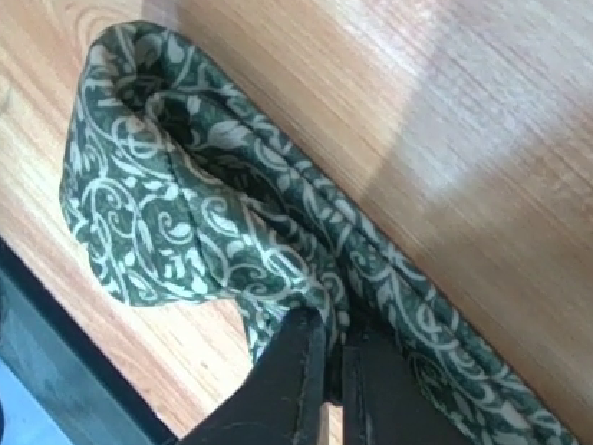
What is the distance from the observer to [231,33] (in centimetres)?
13.6

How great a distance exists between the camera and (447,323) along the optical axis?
0.13 meters

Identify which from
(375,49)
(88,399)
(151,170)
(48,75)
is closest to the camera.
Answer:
(375,49)

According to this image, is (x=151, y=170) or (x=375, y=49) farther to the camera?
(x=151, y=170)

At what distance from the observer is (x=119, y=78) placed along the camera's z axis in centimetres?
14.9

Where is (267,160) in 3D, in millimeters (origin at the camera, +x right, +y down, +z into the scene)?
(-4, -9, 142)

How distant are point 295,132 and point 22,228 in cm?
18.9

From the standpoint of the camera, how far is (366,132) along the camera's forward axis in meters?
0.12

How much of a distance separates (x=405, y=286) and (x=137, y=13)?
0.07 metres

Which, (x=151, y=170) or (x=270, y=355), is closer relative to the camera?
(x=270, y=355)

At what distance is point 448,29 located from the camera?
3.98 inches

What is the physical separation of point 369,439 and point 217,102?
0.07 metres

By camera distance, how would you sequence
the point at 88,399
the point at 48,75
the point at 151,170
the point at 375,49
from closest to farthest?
1. the point at 375,49
2. the point at 151,170
3. the point at 48,75
4. the point at 88,399

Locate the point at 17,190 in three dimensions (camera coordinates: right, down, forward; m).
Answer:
(-0.082, -0.010, 0.279)

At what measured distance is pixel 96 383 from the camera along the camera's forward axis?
0.35 meters

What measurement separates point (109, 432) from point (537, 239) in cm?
29.6

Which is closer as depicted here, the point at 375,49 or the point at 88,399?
the point at 375,49

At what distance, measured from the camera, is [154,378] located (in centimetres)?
29.0

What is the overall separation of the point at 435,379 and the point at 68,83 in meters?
0.11

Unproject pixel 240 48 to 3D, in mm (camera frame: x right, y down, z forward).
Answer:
(-8, -26, 137)

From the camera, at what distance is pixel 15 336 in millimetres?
400

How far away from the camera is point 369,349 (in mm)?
123

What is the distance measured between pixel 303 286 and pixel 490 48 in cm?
5.1
